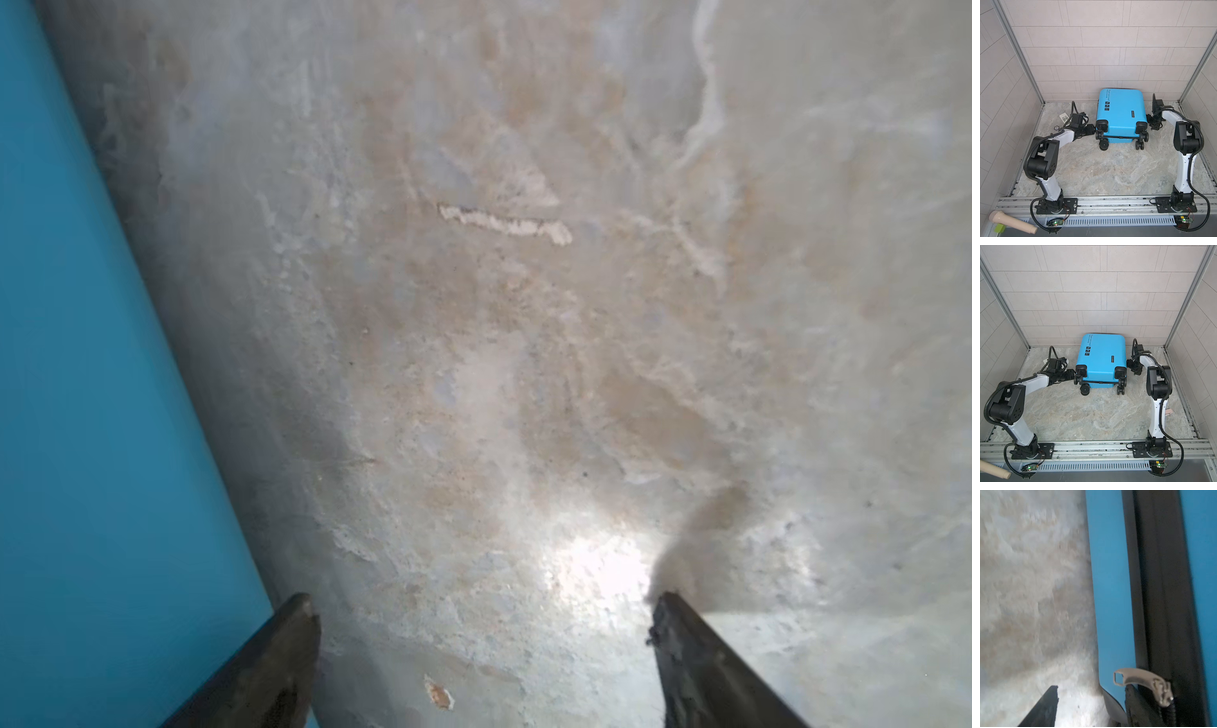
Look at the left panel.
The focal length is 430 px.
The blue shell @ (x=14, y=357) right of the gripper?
no
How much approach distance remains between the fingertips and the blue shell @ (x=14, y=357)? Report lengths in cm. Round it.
1
